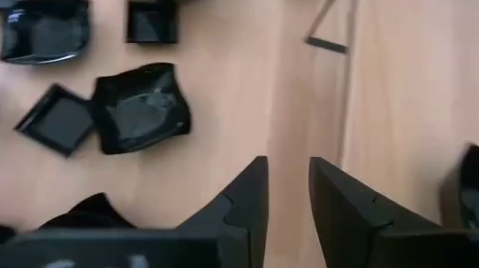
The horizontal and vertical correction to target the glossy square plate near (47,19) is 25.5 centimeters left and 5.5 centimeters up.
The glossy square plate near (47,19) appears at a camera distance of 33.0 centimeters.
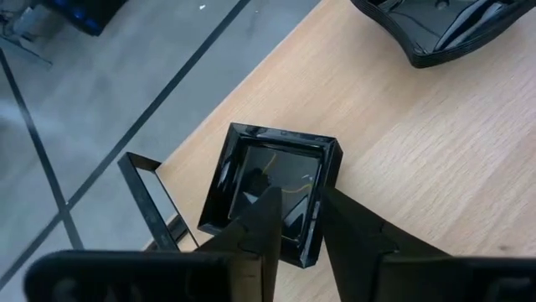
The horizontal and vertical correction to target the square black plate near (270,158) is 1.0 centimeters left and 0.5 centimeters up.
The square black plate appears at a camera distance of 14.1 centimeters.
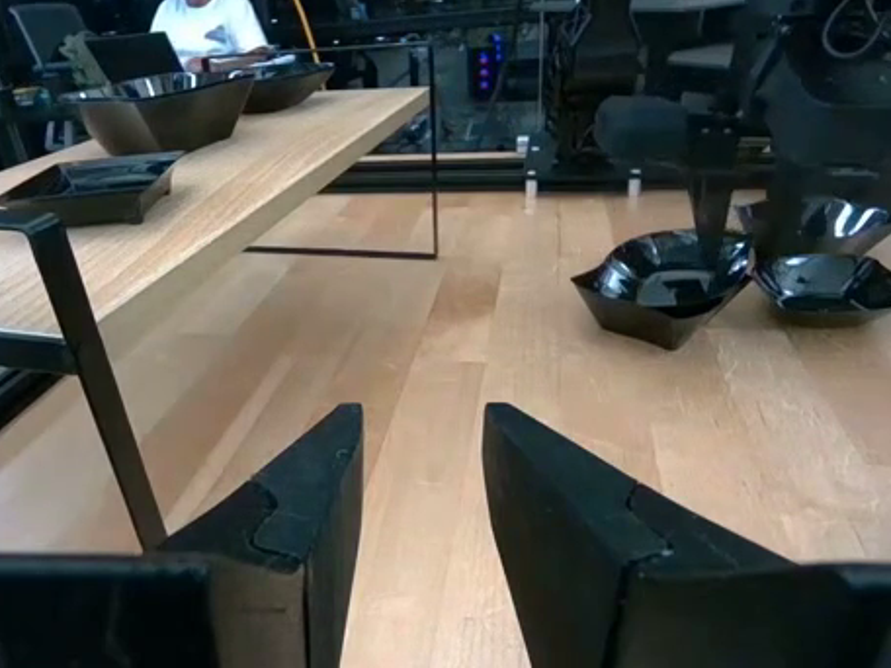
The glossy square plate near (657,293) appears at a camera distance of 41.0 centimeters.
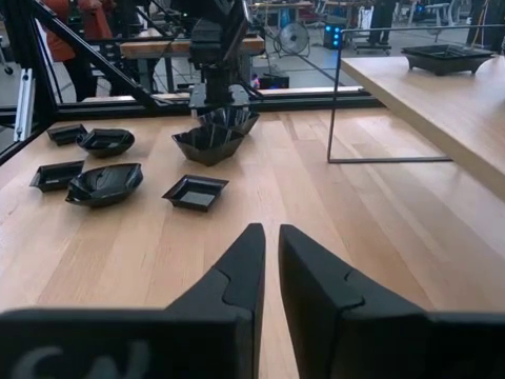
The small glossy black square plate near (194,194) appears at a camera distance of 42.9 centimeters.
